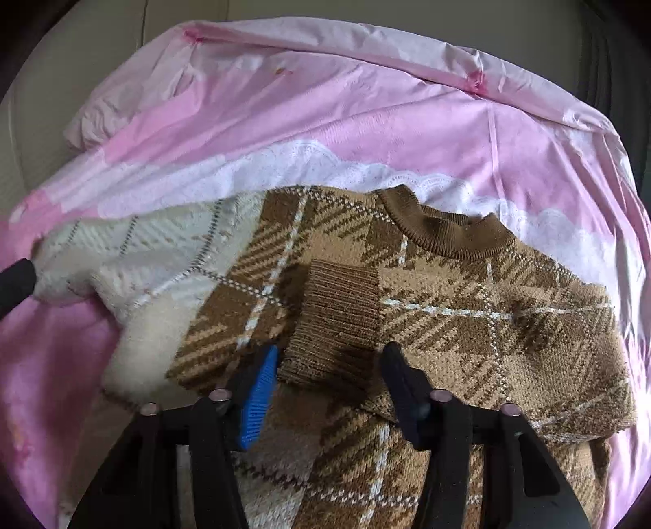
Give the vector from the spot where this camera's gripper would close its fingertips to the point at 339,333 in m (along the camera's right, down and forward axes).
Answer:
(0.005, -0.009, 0.000)

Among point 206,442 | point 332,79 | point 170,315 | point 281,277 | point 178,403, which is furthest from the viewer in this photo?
point 332,79

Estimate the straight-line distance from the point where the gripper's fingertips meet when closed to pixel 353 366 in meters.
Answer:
0.017

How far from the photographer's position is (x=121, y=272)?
11.9 centimetres

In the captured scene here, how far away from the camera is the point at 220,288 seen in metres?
0.143

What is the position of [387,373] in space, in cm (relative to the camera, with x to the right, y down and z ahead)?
(2.6, 4.1, 10.3)

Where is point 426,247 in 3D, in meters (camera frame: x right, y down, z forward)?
(0.078, -0.026, 0.188)

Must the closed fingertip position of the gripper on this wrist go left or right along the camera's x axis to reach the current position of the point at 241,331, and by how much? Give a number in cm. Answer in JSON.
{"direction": "left", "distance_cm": 4.6}

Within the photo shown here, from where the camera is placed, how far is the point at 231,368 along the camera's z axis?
110mm

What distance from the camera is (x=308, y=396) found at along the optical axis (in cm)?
10.7

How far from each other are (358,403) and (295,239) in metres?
0.123

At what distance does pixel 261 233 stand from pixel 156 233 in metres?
0.107

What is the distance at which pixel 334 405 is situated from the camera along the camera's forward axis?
0.105m

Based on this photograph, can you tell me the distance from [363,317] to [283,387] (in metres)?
0.057

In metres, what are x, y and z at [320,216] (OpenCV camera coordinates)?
(-0.006, -0.049, 0.193)

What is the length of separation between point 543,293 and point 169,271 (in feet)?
0.937

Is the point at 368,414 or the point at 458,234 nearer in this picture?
the point at 368,414

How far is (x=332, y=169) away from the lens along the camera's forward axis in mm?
236

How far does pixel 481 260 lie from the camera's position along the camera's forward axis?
182 millimetres

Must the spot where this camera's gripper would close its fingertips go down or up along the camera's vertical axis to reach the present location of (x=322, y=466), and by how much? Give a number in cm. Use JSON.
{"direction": "down", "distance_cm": 4.3}

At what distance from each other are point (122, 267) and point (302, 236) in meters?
0.136

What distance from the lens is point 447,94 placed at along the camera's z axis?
279 mm

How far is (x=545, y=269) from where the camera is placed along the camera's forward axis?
173 millimetres

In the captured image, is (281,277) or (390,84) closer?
(281,277)

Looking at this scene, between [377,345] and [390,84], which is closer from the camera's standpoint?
[377,345]

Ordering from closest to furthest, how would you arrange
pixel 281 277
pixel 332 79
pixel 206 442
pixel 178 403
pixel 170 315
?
pixel 206 442, pixel 178 403, pixel 170 315, pixel 281 277, pixel 332 79

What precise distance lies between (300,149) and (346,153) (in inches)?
1.96
